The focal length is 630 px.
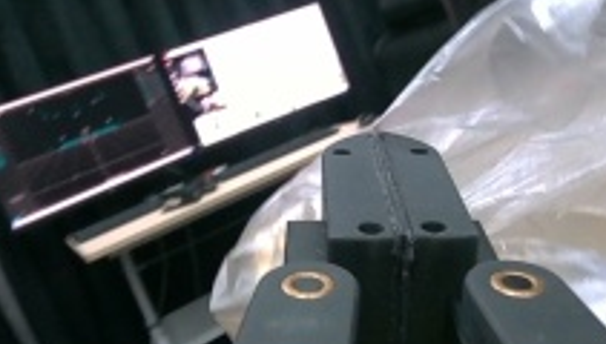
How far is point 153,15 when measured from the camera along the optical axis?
7.342ft

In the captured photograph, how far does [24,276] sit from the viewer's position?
198.4 cm

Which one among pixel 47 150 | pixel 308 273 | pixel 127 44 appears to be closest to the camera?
pixel 308 273

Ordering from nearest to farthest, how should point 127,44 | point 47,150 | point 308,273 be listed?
point 308,273 < point 47,150 < point 127,44

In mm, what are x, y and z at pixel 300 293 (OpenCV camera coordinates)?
(0, 15, 75)

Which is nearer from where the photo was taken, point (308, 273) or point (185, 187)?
point (308, 273)

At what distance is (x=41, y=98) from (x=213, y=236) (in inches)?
28.39

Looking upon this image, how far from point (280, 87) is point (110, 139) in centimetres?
61.6

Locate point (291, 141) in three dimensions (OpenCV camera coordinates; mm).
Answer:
(-39, -108, 2251)

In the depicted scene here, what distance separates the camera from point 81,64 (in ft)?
6.979

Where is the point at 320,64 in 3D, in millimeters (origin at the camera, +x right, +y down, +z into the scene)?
(66, -396, 2306)

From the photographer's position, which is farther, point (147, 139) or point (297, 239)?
point (147, 139)

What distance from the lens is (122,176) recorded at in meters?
1.984

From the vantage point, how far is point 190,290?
2171 mm

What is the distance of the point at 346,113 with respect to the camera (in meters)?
2.450

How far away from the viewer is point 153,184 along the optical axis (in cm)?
205.9

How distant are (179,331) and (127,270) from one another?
10.24 inches

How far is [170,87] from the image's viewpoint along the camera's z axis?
6.867 ft

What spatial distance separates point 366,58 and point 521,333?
2549 mm

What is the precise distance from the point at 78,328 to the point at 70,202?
17.53 inches

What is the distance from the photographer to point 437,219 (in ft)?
0.299

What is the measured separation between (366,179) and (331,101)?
2.291 meters

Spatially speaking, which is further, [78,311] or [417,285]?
[78,311]
